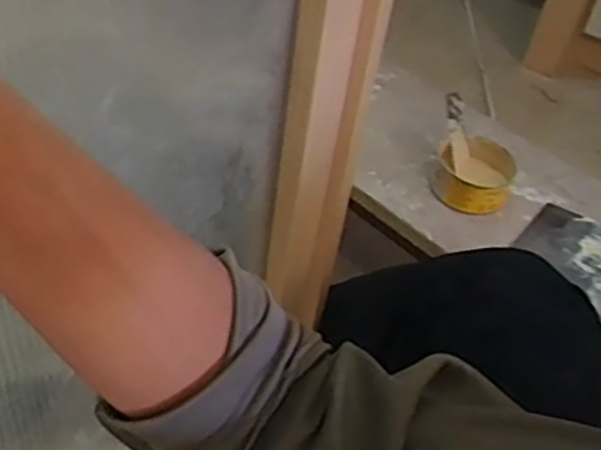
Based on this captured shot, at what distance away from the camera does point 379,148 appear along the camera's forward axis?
35.36 inches

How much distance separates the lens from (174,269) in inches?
11.77

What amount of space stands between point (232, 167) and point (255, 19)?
110mm

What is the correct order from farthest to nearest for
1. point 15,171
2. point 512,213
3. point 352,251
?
1. point 352,251
2. point 512,213
3. point 15,171

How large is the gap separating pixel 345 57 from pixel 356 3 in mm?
44

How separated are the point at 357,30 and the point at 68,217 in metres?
0.340

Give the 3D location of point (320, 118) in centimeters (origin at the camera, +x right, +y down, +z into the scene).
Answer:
(1.6, -8.4, 60.3)

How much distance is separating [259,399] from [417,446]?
0.217 ft

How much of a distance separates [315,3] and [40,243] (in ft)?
0.970

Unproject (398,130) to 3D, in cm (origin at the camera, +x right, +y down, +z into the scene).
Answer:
(11.8, -11.4, 92.8)

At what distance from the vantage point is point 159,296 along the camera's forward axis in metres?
0.289

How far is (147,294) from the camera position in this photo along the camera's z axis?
0.285 m

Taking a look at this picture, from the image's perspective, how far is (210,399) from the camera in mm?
310

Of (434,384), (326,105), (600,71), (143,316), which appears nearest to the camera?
(143,316)

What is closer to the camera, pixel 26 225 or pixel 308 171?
pixel 26 225

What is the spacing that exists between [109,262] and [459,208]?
0.624 metres

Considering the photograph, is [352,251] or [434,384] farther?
[352,251]

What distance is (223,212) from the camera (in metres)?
0.540

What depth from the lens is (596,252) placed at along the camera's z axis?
0.835 m

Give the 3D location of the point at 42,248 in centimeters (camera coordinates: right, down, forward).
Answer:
(-8.8, 0.8, 25.7)

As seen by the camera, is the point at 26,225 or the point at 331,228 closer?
the point at 26,225

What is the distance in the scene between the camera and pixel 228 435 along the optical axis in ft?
1.054

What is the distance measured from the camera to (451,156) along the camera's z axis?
2.881ft
